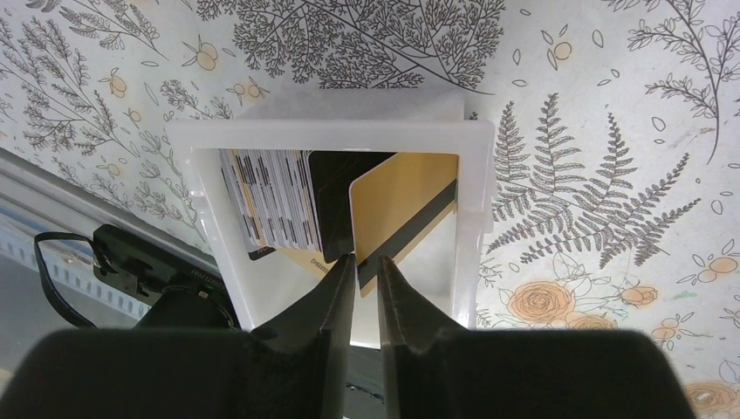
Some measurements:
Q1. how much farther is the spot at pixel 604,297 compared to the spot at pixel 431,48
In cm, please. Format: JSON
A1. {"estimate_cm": 6.0}

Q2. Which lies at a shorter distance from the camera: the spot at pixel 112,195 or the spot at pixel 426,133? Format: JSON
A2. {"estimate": "spot at pixel 426,133"}

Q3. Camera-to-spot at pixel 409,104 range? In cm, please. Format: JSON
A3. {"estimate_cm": 17.0}

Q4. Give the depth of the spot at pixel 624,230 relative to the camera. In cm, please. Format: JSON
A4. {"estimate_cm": 20.9}

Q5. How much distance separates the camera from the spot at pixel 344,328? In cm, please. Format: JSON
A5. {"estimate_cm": 9.8}

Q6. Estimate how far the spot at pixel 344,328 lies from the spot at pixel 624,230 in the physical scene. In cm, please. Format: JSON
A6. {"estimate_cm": 18.6}

